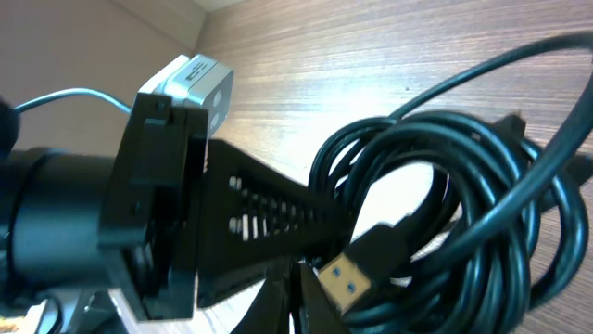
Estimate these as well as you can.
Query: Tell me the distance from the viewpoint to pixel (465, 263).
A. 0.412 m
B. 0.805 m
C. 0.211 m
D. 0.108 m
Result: D
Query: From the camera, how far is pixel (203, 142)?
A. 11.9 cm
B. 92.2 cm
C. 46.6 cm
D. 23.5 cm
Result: A
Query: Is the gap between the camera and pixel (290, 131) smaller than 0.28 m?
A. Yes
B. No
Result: B
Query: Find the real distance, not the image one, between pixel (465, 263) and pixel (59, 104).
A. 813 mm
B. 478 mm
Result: A
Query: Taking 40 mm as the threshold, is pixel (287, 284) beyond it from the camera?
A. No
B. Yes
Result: B
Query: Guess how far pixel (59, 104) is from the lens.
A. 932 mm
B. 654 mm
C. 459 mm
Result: B
